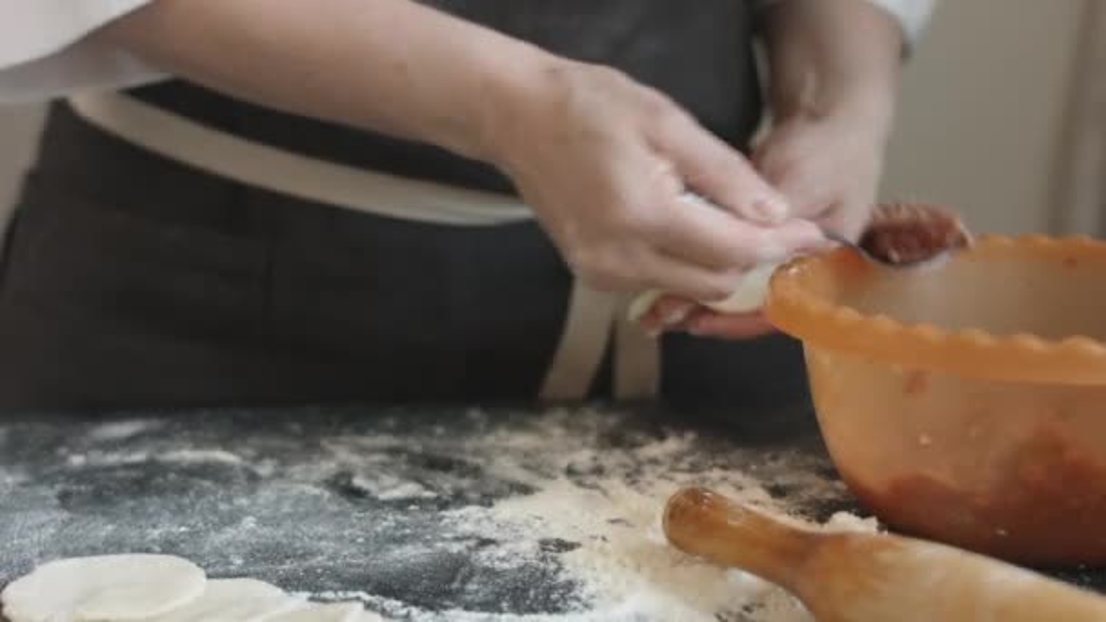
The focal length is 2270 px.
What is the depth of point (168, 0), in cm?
103.7
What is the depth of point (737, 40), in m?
1.261
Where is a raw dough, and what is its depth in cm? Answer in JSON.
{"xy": [732, 302], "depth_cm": 110.5}
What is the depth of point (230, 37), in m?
1.040
